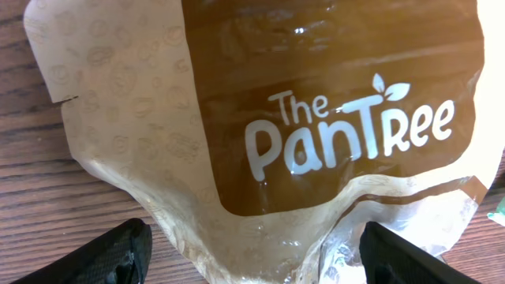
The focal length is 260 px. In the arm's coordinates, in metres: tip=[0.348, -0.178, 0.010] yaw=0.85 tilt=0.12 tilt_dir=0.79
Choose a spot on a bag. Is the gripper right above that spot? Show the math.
Bag: at (254, 246)
Where the gripper would land: (250, 233)
Gap right in the image ≈ 0.001 m
Gap up in the image ≈ 0.001 m
Image right, in the arm's axes = (cos(yaw), sin(yaw)) = (cos(0.85), sin(0.85)) = (0.660, 0.751)
Image up, in the arm's axes = (-sin(yaw), cos(yaw)) = (-0.751, 0.660)
Move = gap right × image right + gap up × image up = 0.001 × (0.660, 0.751) + 0.001 × (-0.751, 0.660) = (0.000, 0.001) m
New position = tip + move = (0.348, -0.178) + (0.000, 0.001) = (0.348, -0.177) m
Length of the move = √(0.000² + 0.001²) = 0.001 m
Lined up (within 0.02 m)? 0.001 < 0.02, so yes
